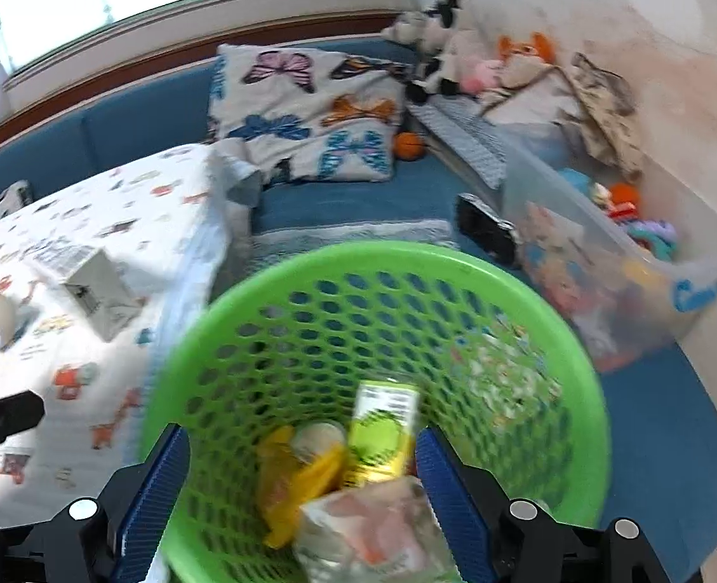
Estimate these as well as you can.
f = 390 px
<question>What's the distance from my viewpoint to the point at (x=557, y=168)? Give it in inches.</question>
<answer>Close to 27 in.</answer>
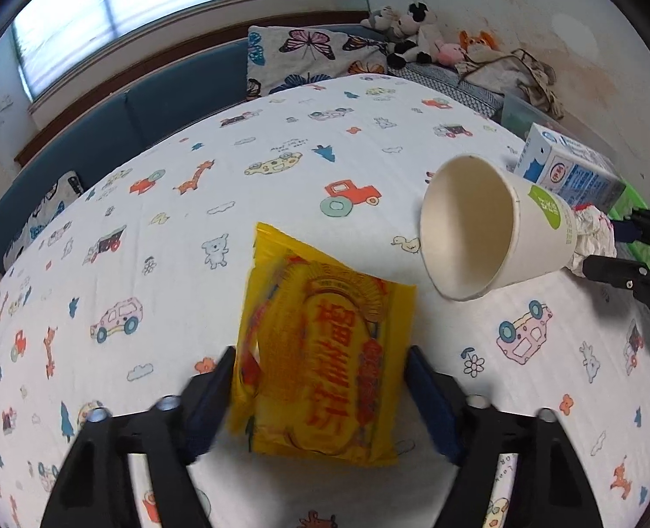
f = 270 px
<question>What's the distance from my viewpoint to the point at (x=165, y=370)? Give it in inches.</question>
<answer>Close to 5 in.</answer>
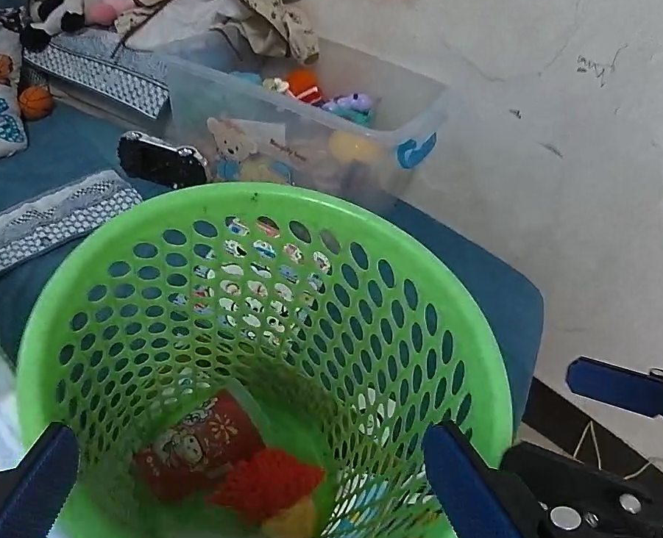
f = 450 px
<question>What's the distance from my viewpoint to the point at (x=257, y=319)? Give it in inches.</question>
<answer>Close to 15 in.</answer>
